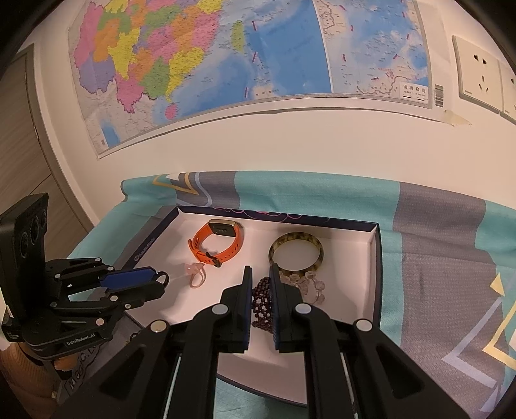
Q: Give three numbers, x, y, z, in cm: the position of the orange watch relative to the camera, with axes x right, y down, z forward.
A: [-5.1, 0.7, 26.0]
Q: I need the 3D location of the map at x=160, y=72 in the camera's coordinate frame (x right, y down, z forward). What is it in cm?
A: [-17.7, -27.0, 24.3]
